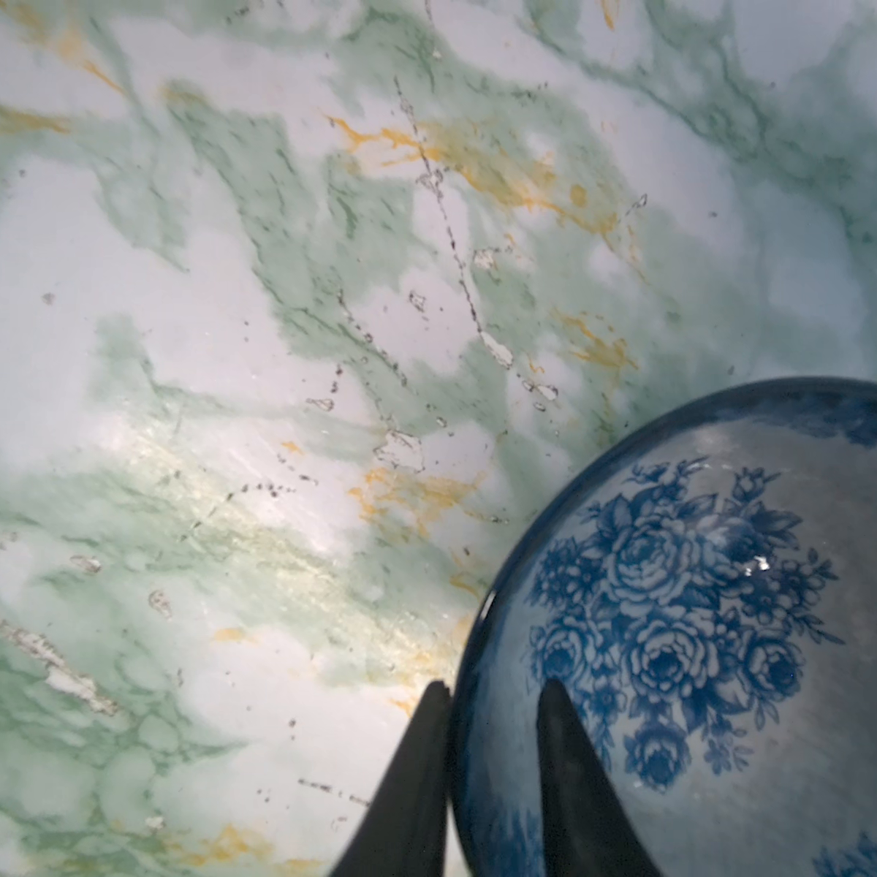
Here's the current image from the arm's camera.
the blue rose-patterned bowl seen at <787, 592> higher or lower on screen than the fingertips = Higher.
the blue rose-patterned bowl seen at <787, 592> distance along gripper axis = 36 millimeters.
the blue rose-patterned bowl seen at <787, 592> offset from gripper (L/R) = 80 millimeters right.
